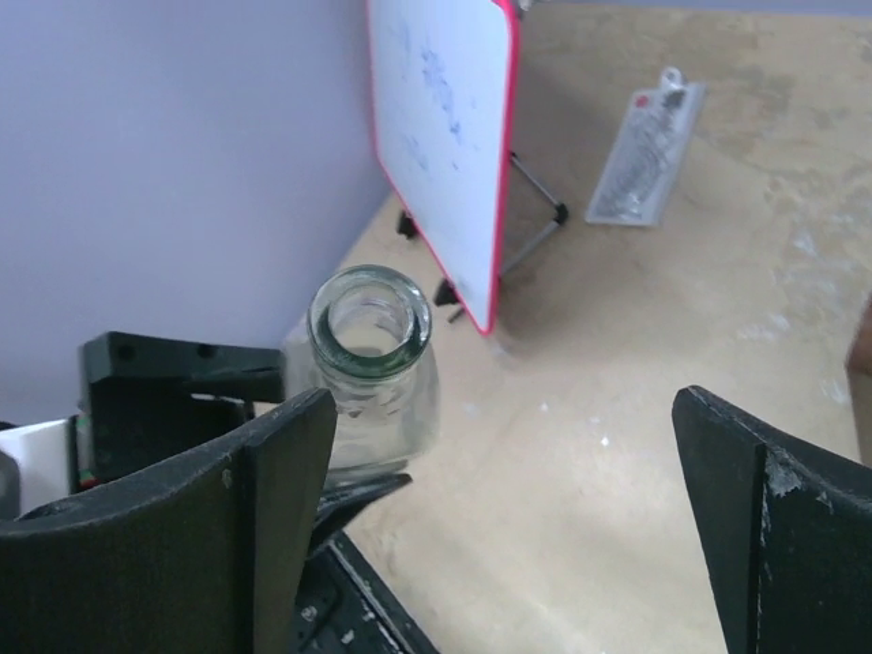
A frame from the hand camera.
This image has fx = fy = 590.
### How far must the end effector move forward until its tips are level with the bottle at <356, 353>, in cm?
1.0 centimeters.

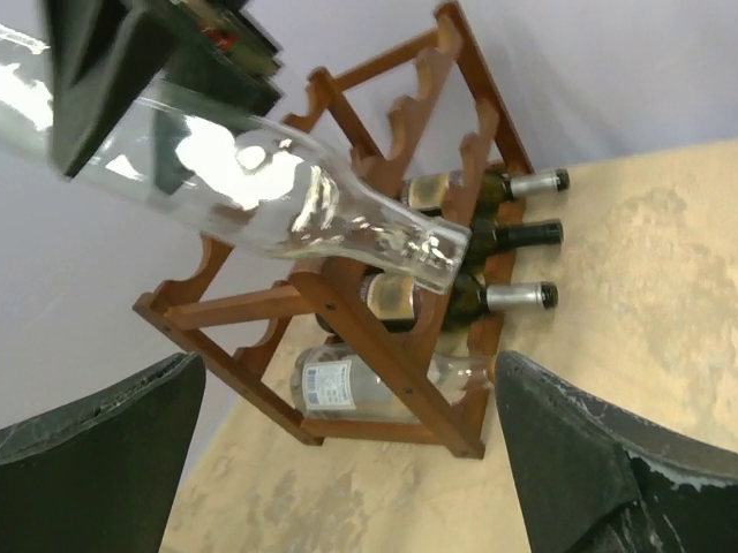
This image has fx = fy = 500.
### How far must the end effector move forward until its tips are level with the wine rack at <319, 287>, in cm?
13.7 centimeters.

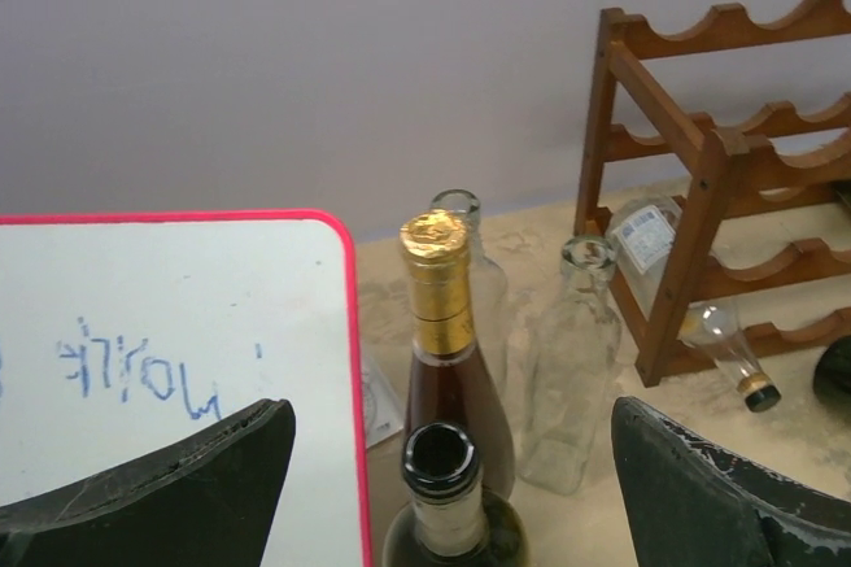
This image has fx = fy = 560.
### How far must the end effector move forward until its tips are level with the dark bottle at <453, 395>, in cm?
8.0 centimeters.

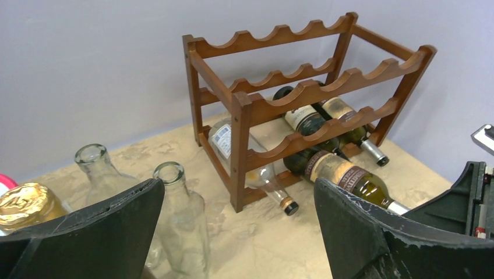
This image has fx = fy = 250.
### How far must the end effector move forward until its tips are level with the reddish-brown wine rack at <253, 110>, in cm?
17.9 centimeters.

